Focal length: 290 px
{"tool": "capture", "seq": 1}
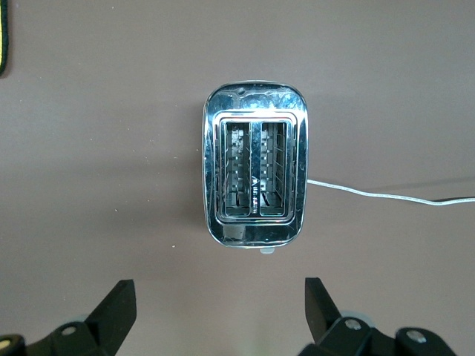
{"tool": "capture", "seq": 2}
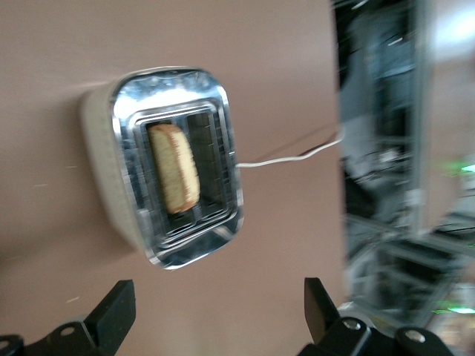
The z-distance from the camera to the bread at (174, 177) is thirty-two centimetres.
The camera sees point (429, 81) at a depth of one hundred eighteen centimetres.
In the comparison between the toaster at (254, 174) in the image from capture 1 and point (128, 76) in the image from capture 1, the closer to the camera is the toaster at (254, 174) in the image from capture 1.
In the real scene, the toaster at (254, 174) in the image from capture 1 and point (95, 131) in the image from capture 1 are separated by thirty-six centimetres, point to point.
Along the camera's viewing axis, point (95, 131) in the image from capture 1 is fifty-eight centimetres out.
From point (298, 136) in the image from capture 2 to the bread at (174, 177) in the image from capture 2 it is forty-seven centimetres.
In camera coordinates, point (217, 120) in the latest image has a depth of thirty-seven centimetres.
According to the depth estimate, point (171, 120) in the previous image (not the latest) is fifty-eight centimetres from the camera.
